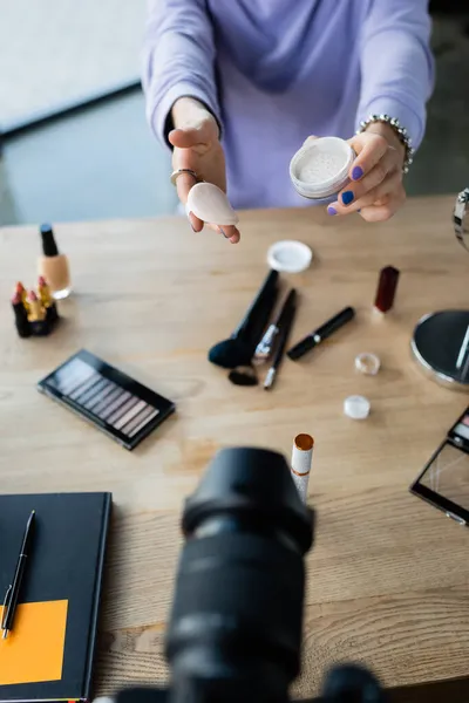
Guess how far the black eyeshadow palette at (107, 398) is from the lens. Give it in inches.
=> Approx. 41.1 inches
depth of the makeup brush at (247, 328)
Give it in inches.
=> Approx. 43.8 inches
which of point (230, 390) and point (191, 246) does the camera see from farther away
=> Point (191, 246)
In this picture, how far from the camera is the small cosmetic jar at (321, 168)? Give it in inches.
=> Approx. 41.0 inches
